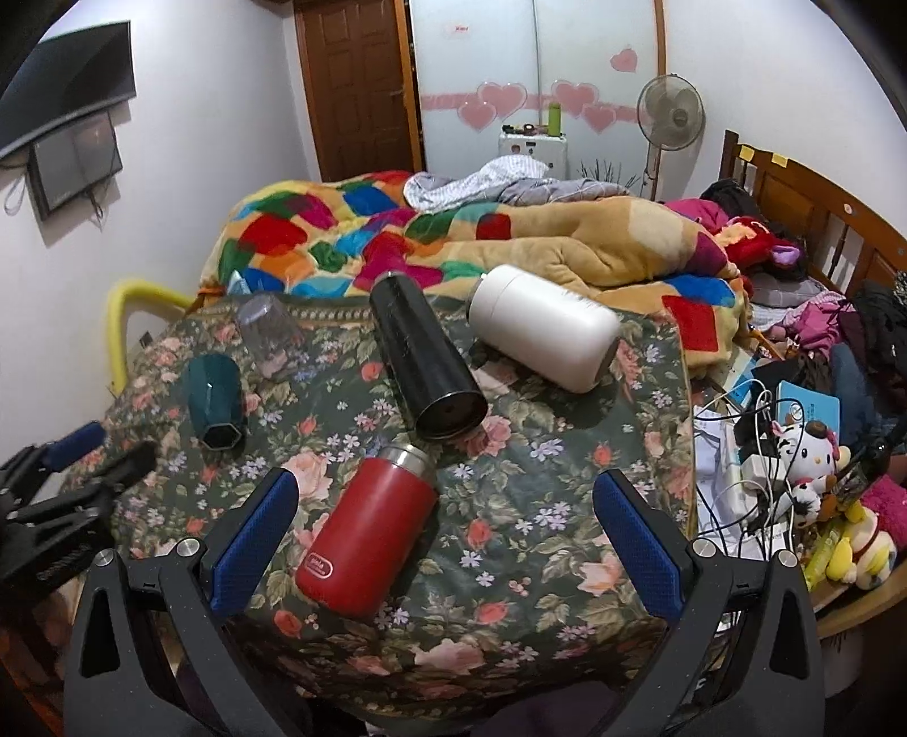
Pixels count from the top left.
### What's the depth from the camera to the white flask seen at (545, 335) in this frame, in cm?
About 27.9cm from the camera.

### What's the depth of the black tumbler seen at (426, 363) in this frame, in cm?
About 27.4cm from the camera.

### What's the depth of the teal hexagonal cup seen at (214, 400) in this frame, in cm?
About 28.3cm from the camera.

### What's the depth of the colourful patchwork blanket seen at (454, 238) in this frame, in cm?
About 73.6cm from the camera.

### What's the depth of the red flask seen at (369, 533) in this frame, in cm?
About 18.9cm from the camera.

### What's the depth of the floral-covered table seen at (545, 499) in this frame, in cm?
About 24.6cm from the camera.

